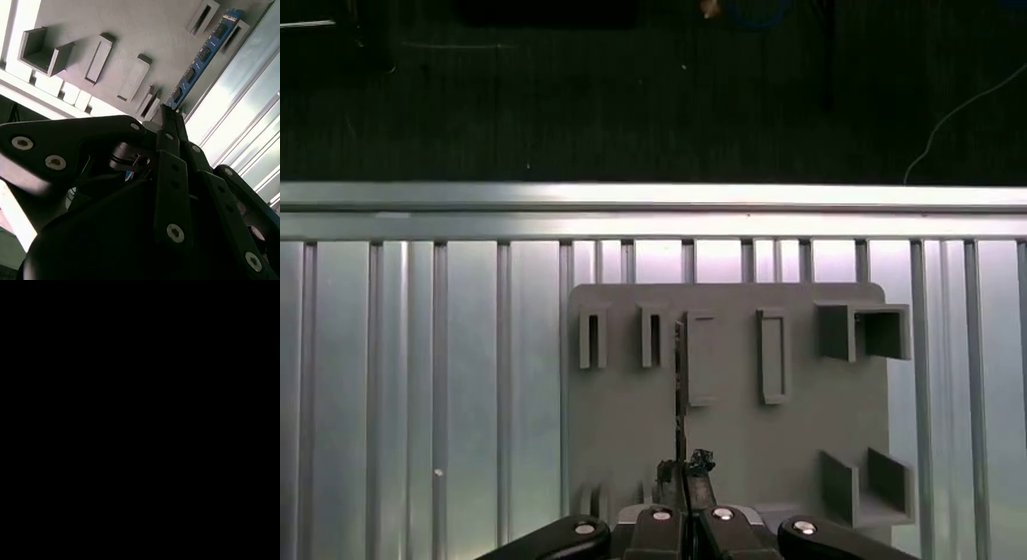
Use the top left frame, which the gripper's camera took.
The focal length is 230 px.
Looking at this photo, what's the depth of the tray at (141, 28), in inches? 9.8
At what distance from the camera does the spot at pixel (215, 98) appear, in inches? 11.2
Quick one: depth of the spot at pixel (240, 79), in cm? 26.9
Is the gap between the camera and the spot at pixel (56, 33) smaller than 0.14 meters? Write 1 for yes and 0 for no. 0
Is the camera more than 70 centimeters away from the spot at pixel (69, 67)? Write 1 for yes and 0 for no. 0
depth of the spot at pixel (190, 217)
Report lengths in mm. 75
